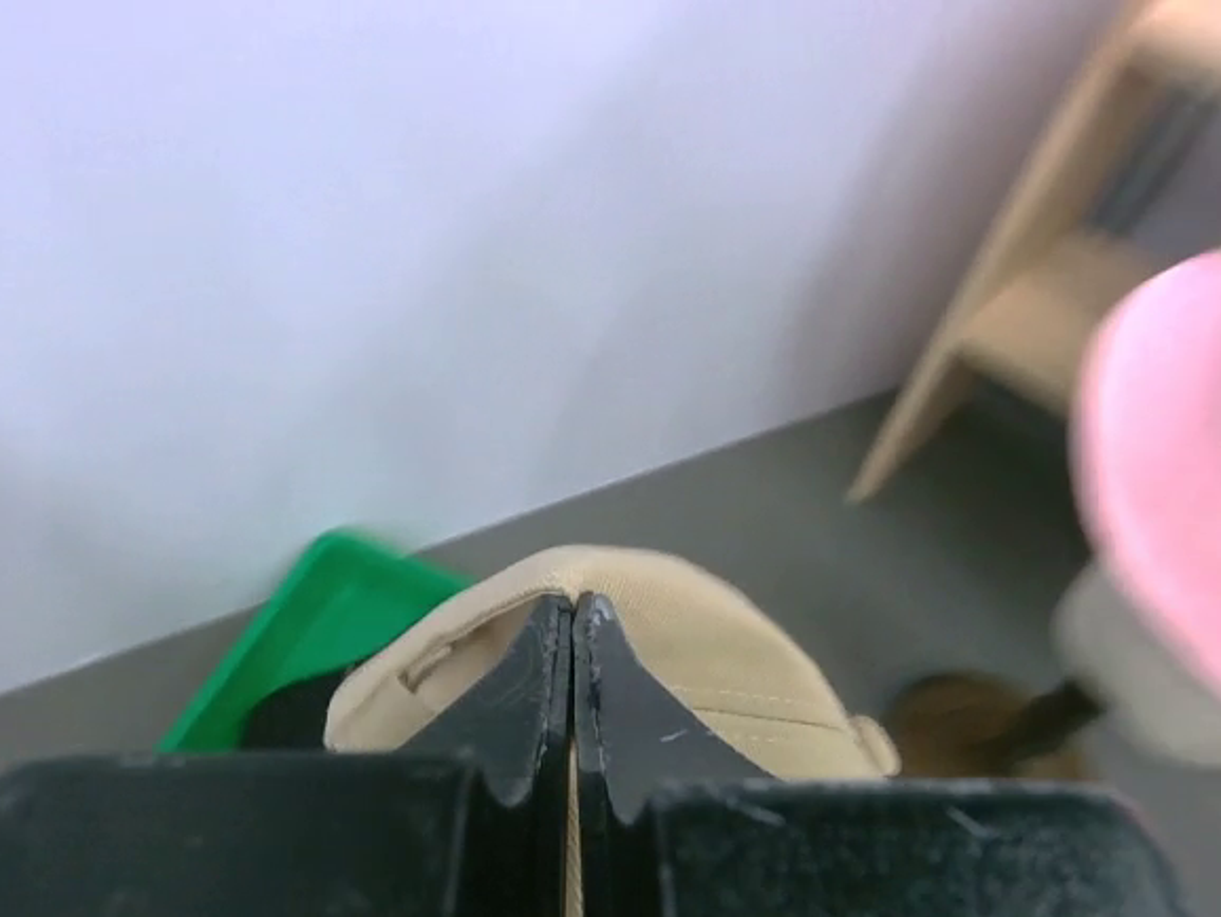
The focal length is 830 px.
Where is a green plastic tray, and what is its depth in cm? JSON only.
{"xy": [353, 592], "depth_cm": 67.6}
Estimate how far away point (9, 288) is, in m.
0.396
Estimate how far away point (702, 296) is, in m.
0.633
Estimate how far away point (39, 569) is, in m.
0.536
